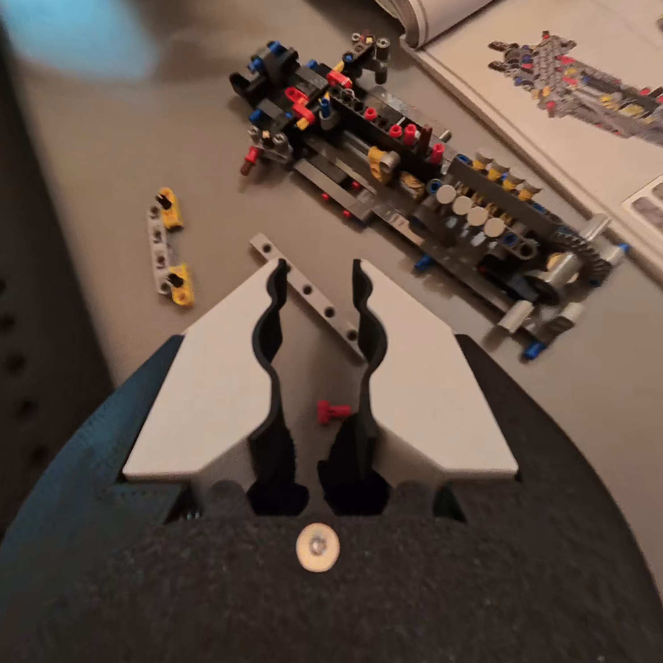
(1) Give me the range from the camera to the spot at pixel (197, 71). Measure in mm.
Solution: About 224 mm.
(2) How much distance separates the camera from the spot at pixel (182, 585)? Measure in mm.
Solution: About 49 mm.
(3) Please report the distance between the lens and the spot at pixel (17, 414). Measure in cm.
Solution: About 15.5 cm.
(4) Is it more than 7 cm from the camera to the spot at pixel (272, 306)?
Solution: Yes.
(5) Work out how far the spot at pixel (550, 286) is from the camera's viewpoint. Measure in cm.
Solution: About 15.7 cm.
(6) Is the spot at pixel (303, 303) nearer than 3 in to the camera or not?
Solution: No.
